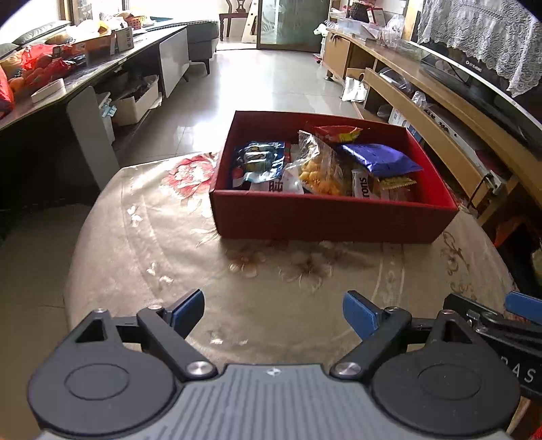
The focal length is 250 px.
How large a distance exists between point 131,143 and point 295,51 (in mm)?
2201

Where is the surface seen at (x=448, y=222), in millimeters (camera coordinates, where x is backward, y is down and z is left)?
(-251, -16, -212)

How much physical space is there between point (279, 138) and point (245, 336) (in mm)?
278

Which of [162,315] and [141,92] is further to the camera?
[141,92]

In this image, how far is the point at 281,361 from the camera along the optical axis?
0.672ft

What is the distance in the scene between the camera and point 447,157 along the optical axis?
0.436m

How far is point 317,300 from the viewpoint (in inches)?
9.50

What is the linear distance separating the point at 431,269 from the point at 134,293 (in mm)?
343

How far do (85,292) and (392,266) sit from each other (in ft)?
1.161

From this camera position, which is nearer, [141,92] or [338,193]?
[338,193]

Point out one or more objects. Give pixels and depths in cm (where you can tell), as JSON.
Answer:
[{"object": "red box", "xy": [325, 216], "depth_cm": 24.7}, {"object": "floral cloth", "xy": [152, 237], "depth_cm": 27.2}, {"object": "blue-white pack", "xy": [260, 158], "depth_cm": 28.7}, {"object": "blue bag", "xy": [379, 158], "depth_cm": 27.0}, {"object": "dark side table", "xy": [68, 78]}]

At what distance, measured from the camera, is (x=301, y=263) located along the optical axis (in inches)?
10.41

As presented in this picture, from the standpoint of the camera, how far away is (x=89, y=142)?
1.329ft

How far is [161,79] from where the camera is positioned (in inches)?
32.37

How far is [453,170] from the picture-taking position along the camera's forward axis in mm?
423

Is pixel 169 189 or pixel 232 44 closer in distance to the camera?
pixel 169 189

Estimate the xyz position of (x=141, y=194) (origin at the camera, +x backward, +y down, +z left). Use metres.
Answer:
(-0.309, -0.056, 0.180)

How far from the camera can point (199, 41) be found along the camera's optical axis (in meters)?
1.164
